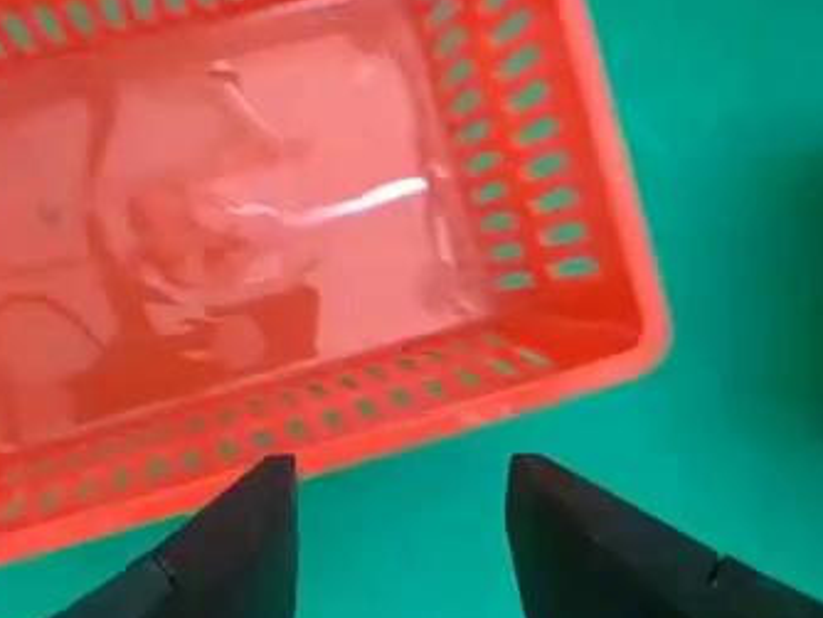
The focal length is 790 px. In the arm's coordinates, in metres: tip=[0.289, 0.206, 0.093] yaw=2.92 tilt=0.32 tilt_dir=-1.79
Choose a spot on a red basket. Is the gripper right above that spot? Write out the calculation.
Red basket: at (161, 168)
Spot straight below the gripper: (380, 435)
Gap right in the image ≈ -0.054 m
Gap up in the image ≈ 0.062 m
Image right, in the arm's axes = (cos(yaw), sin(yaw)) = (cos(2.92), sin(2.92)) = (-0.976, 0.220)
Image up, in the arm's axes = (-sin(yaw), cos(yaw)) = (-0.220, -0.976)
Move = gap right · image right + gap up · image up = -0.054 · (-0.976, 0.220) + 0.062 · (-0.220, -0.976) = (0.039, -0.072) m
New position = tip + move = (0.289, 0.206) + (0.039, -0.072) = (0.328, 0.134) m
Length of the move = √(0.039² + (-0.072)²) = 0.082 m
Lined up (within 0.02 m)? 0.082 ≥ 0.02, so no
